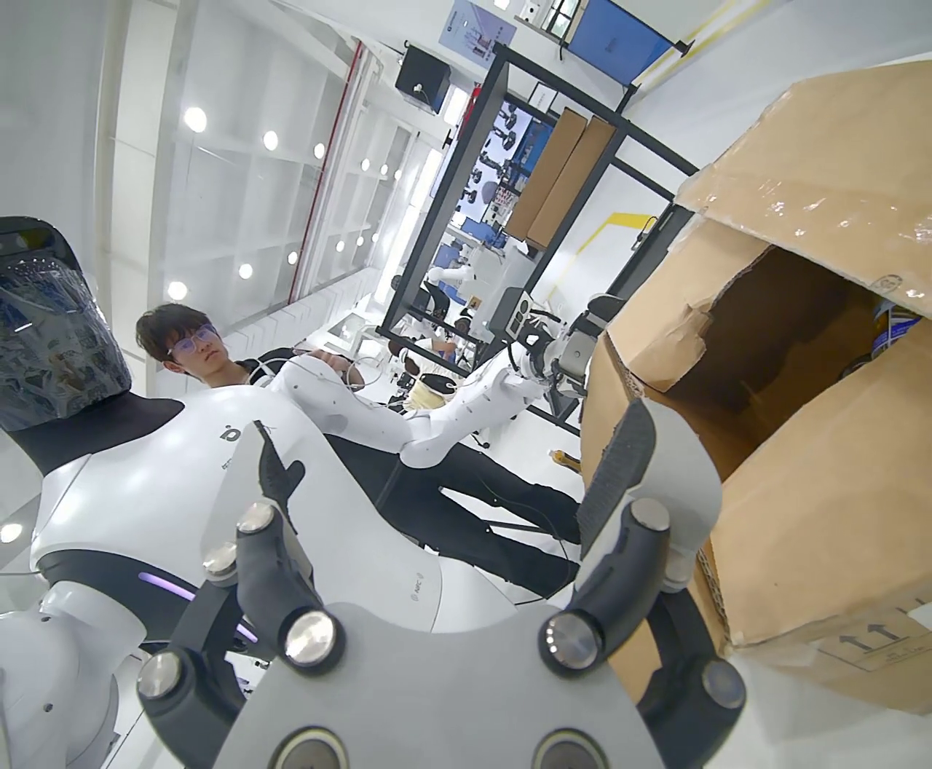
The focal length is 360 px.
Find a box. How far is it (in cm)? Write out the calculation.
Pixel: (571, 124)
Edge pixels: (513, 236), (577, 114)
Size in pixels = sqrt((577 - 513)^2 + (236 - 114)^2) = 138 px
Real size: about 32.1 cm
Distance = focal length * real size / size in pixels = 360 * 32.1 / 138 = 83.7 cm
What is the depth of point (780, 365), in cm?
33.1
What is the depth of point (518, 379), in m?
0.61
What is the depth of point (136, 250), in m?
3.19
